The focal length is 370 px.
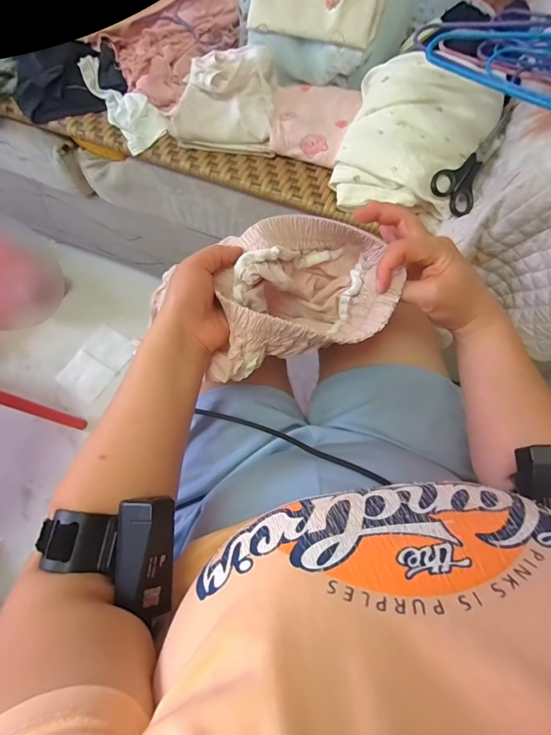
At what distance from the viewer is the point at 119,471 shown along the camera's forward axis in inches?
10.19

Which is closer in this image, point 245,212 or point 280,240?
point 280,240

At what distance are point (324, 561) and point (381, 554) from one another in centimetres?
2.7

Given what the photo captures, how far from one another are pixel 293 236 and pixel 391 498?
0.240 meters

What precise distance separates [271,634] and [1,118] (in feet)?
2.647

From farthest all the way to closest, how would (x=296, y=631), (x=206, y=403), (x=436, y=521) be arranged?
(x=206, y=403), (x=436, y=521), (x=296, y=631)

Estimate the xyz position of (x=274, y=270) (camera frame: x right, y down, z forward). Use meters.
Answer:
(-0.001, -0.084, 0.322)

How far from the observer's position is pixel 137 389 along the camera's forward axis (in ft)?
0.926

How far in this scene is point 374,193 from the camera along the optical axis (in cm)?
49.9

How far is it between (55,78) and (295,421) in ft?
2.135

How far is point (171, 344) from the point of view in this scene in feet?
0.965

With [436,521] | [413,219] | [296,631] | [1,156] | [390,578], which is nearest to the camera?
[296,631]

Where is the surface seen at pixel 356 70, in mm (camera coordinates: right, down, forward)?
(125, -459, 575)

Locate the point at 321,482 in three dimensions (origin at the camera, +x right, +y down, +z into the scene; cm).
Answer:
(3.6, 9.1, 29.5)

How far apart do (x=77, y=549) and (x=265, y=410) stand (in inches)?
8.59

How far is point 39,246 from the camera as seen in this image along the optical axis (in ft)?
3.150

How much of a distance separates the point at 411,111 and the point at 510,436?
0.428m

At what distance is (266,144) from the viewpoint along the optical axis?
0.557 m

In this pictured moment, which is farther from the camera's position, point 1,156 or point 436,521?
point 1,156

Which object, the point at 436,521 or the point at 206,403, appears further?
the point at 206,403

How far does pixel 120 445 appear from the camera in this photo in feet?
0.875

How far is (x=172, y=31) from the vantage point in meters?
0.602

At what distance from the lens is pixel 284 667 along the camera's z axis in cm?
12.8
